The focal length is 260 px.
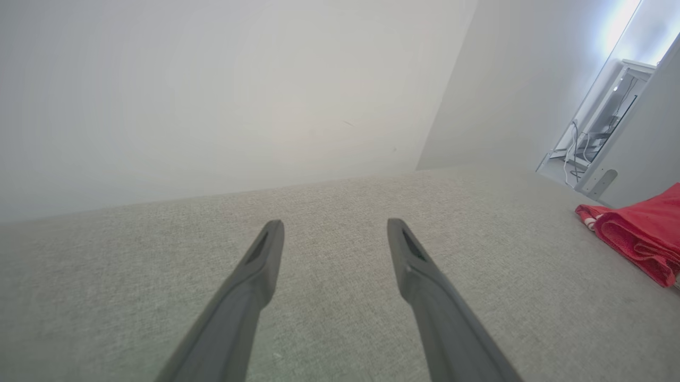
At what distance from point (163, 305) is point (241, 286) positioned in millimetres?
114

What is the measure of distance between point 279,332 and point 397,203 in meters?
0.20

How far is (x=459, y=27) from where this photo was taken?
1.749 feet

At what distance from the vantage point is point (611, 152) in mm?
1082

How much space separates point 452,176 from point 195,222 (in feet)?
1.21

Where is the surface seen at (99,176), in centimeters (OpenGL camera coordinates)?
(-34.6, 3.6, -35.9)

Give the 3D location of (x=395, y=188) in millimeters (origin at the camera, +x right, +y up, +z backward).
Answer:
(72, 18, -340)

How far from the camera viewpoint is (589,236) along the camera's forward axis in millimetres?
321

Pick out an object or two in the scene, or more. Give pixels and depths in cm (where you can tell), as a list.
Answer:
- white wall (212, 96): 37.9 cm
- garment (643, 239)

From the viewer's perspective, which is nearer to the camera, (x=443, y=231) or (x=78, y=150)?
(x=443, y=231)

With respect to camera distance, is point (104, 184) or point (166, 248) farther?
point (104, 184)

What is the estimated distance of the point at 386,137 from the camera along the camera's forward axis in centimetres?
60.0

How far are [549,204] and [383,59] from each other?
37.7 cm

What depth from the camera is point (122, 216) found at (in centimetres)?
21.7

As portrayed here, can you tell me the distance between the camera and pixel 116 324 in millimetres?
138

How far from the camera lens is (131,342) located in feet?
0.43

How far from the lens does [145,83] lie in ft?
1.08

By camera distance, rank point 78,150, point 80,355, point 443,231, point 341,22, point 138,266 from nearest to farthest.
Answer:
1. point 80,355
2. point 138,266
3. point 443,231
4. point 78,150
5. point 341,22
